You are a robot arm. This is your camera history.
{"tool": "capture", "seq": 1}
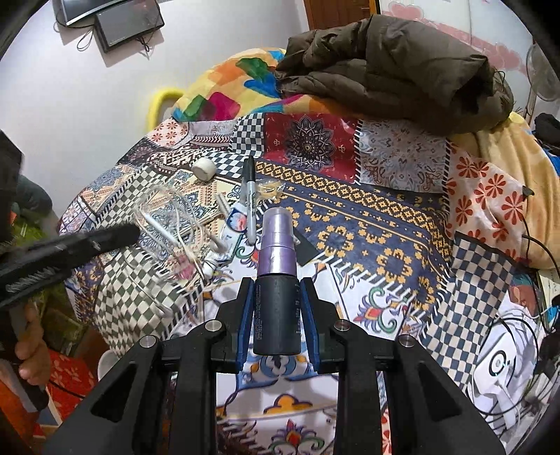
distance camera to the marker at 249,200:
27.1 centimeters
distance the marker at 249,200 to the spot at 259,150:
22.7 centimeters
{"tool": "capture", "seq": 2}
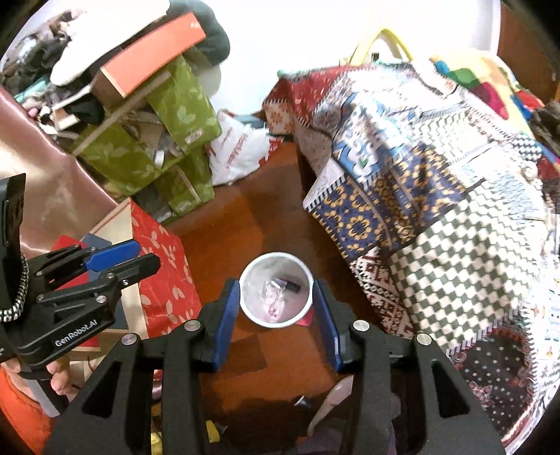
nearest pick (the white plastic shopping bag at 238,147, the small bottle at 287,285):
the small bottle
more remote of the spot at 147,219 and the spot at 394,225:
the spot at 147,219
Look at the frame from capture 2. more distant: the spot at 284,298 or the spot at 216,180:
the spot at 216,180
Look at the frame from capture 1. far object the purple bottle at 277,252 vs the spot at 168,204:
the spot at 168,204
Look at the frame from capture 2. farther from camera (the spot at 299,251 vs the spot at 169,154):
the spot at 299,251
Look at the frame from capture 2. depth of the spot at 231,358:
61.5 centimeters
